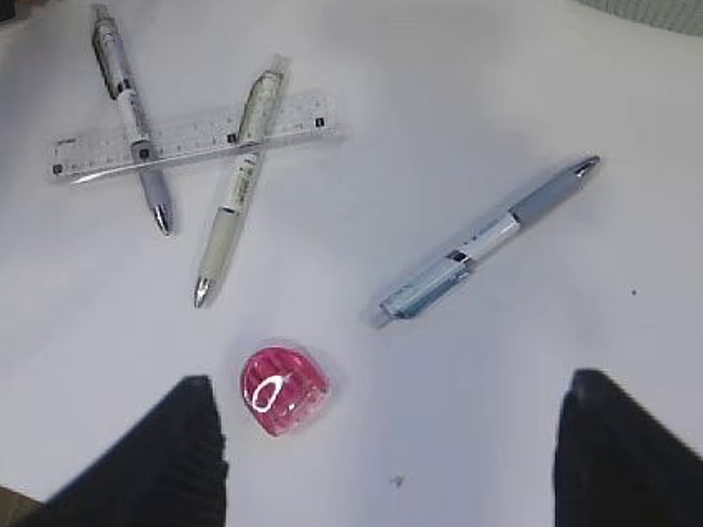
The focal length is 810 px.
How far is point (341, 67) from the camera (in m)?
0.467
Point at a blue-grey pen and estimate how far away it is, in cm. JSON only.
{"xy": [452, 268], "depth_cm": 42.0}
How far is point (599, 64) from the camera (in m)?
0.447
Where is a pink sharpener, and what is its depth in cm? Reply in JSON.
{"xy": [283, 384], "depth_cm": 40.8}
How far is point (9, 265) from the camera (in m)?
0.463
